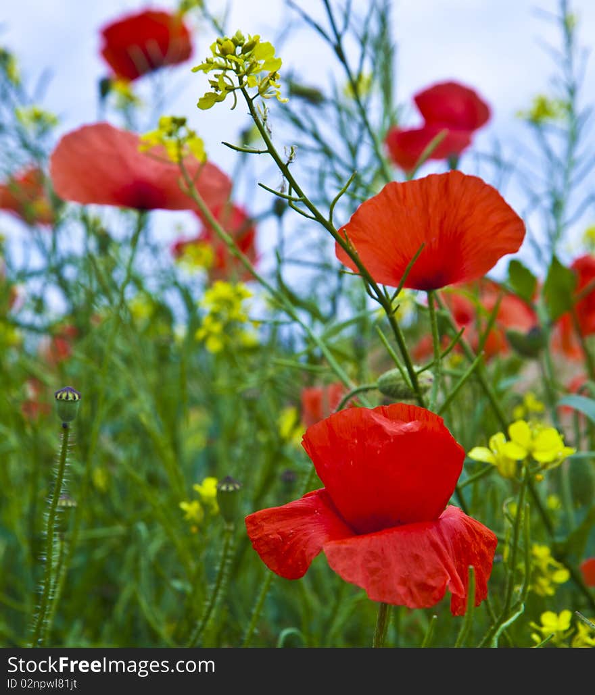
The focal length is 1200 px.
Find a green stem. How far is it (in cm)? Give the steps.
Pixel: (49, 544)
Opposite edges: (37, 646), (66, 423)
Size in the image = √((66 - 37)² + (646 - 423)²) = 225 px
True size ≈ 7.7 cm
Distance = focal length × true size / size in the image = 1200 × 7.7 / 225 = 41.1 cm
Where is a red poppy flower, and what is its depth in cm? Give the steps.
Pixel: (381, 511)
Opposite edges: (256, 511), (492, 555)
Size in the image = √((492 - 256)² + (555 - 511)²) = 240 px
True size ≈ 7.0 cm
Distance = focal length × true size / size in the image = 1200 × 7.0 / 240 = 35.0 cm
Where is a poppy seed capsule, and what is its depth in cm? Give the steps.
Pixel: (401, 385)
Opposite edges: (376, 385), (433, 382)
Size in the image = √((433 - 376)² + (385 - 382)²) = 57 px
True size ≈ 2.0 cm
Distance = focal length × true size / size in the image = 1200 × 2.0 / 57 = 42.1 cm
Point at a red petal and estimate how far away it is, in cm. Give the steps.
Pixel: (435, 225)
Opposite edges: (335, 244), (522, 221)
Size in the image = √((522 - 335)² + (244 - 221)²) = 188 px
True size ≈ 6.0 cm
Distance = focal length × true size / size in the image = 1200 × 6.0 / 188 = 38.3 cm
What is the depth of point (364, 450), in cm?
34.8
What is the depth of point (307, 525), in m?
0.353
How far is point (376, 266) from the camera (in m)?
0.388
